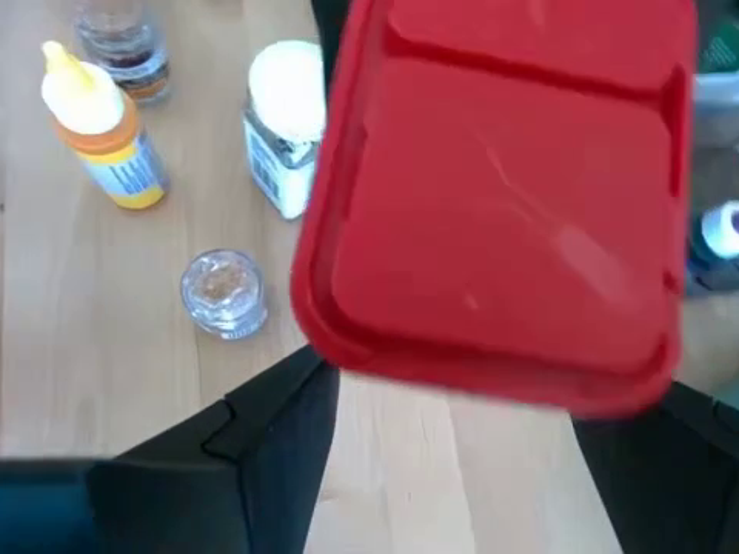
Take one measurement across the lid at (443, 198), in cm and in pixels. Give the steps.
Physical size ≈ 4.6 cm
Edge pixels: (312, 192), (686, 211)
Size in pixels = √((686 - 312)² + (211 - 192)²) = 374 px
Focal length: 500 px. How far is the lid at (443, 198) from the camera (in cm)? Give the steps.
Distance = focal length · physical size / size in pixels = 500 · 4.6 / 374 = 6.1 cm
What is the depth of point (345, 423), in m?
0.290
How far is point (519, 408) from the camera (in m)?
0.318
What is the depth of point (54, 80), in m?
0.200
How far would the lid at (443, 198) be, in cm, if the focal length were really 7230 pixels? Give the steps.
Distance = focal length · physical size / size in pixels = 7230 · 4.6 / 374 = 88.9 cm
